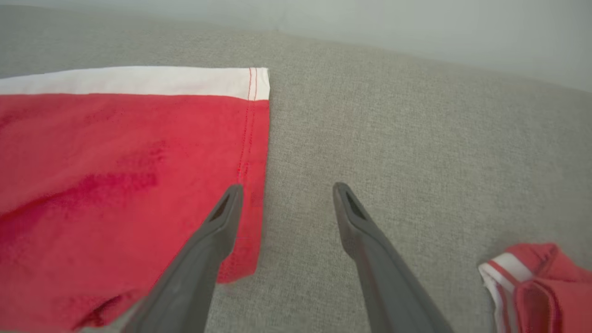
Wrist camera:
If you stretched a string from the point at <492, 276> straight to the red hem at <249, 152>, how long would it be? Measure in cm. 17.2 cm
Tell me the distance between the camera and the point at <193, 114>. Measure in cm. 18.6 cm
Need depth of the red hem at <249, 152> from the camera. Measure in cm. 17.3 cm
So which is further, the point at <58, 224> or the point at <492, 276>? the point at <58, 224>
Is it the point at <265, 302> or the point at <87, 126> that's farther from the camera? the point at <87, 126>
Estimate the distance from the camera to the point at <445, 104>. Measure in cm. 17.6 cm
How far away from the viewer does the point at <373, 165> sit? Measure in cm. 15.7 cm
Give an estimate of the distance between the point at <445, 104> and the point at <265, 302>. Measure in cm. 19.3 cm
